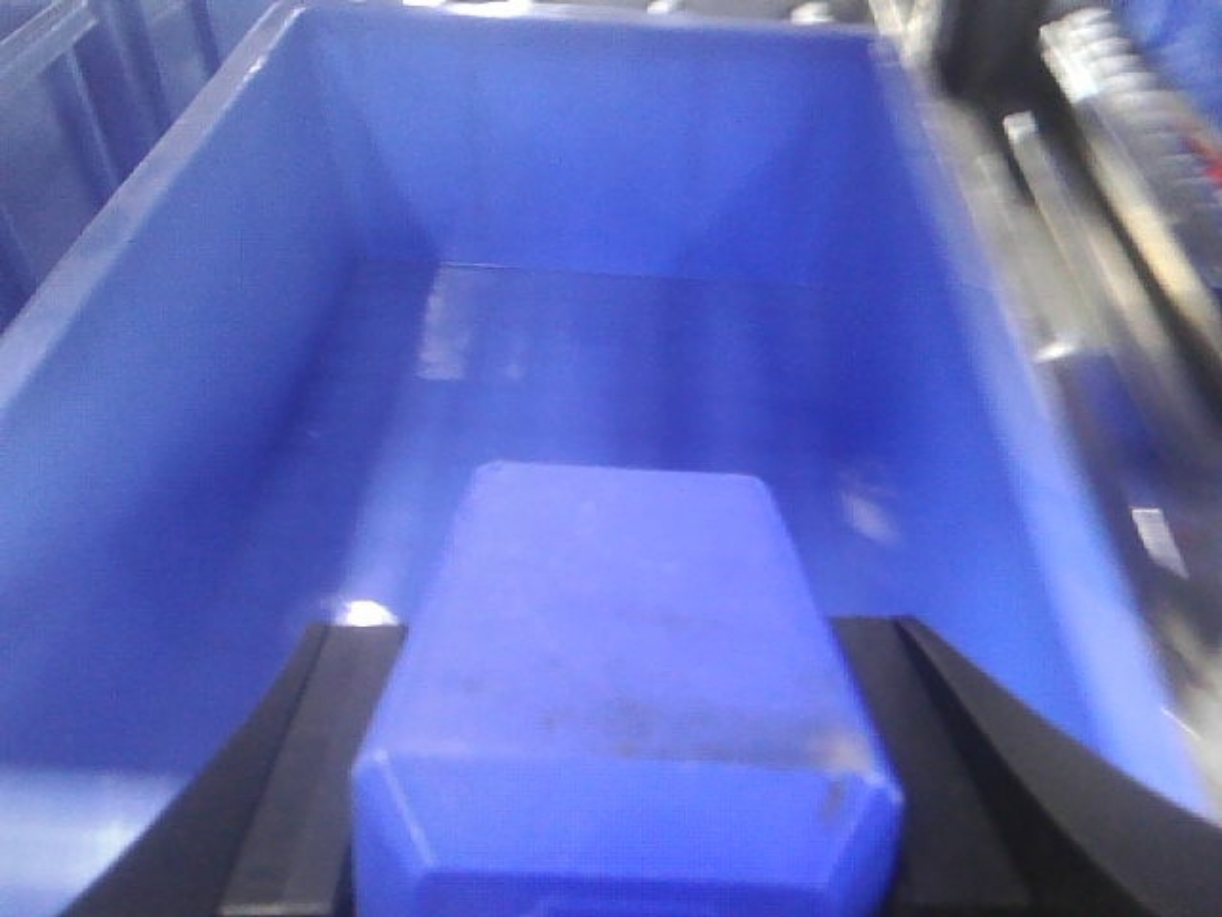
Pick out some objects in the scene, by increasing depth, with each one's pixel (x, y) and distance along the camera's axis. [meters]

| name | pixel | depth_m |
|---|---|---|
| blue plastic bin | [88, 86] | 0.564 |
| blue plastic bin | [386, 255] | 0.640 |

